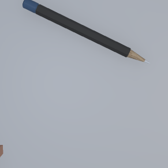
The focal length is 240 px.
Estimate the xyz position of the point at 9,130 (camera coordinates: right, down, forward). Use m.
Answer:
(-0.080, 0.050, 0.268)

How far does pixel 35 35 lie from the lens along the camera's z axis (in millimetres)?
257

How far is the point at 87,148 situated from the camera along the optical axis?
0.27 meters

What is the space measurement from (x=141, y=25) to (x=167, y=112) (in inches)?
3.91

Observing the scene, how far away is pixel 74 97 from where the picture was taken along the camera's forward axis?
26.5 cm

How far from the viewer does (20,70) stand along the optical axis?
261 millimetres

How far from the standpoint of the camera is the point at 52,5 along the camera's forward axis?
254mm

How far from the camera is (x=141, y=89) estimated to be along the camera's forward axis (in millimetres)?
264

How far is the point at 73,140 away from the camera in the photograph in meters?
0.27

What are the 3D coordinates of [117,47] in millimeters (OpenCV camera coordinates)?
(34, -37, 250)

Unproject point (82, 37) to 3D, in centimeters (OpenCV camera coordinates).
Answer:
(-0.1, -4.9, 25.8)

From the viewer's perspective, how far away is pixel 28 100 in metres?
0.26

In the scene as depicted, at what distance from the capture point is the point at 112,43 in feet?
0.82
